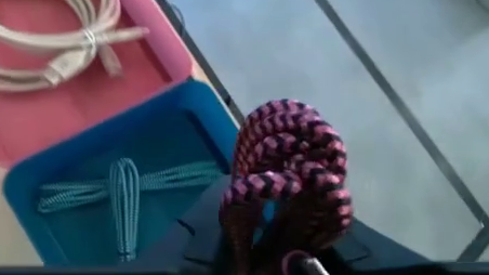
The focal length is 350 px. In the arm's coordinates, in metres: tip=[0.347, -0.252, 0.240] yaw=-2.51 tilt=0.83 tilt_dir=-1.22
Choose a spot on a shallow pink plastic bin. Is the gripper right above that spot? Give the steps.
Shallow pink plastic bin: pixel (17, 122)
Where the gripper would land: (259, 187)
Offset right in the picture ≈ -0.141 m
Offset up in the picture ≈ 0.108 m
Picture right, in the arm's axes = (cos(yaw), sin(yaw)) = (cos(-2.51), sin(-2.51)) = (-0.807, -0.590)
Picture up, in the arm's axes = (-sin(yaw), cos(yaw)) = (0.590, -0.807)
Move = offset right × picture right + offset up × picture up = -0.141 × (-0.807, -0.590) + 0.108 × (0.590, -0.807) = (0.178, -0.004) m
Goal = tip + move = (0.347, -0.252) + (0.178, -0.004) = (0.525, -0.256) m
Length of the move = √(0.178² + (-0.004)²) = 0.178 m
Lined up (within 0.02 m)? 0.178 ≥ 0.02, so no
